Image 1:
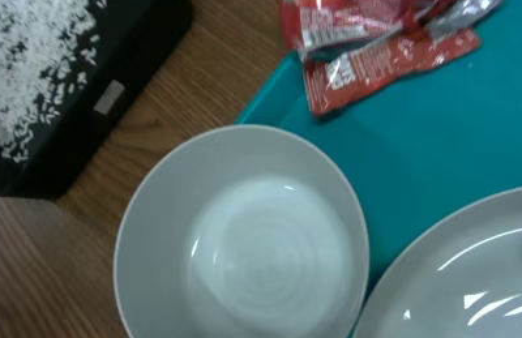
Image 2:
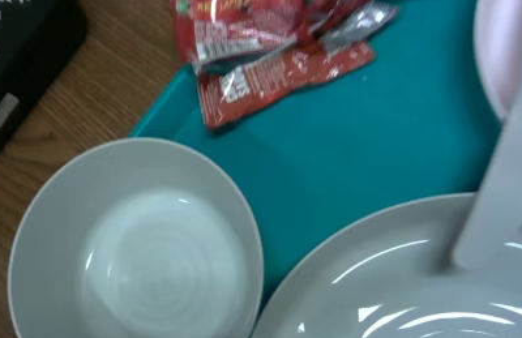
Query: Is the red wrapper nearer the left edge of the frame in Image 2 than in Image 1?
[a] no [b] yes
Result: [b] yes
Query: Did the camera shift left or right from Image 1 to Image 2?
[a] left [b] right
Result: [b] right
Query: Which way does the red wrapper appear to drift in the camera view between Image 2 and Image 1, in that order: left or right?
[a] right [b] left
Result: [a] right
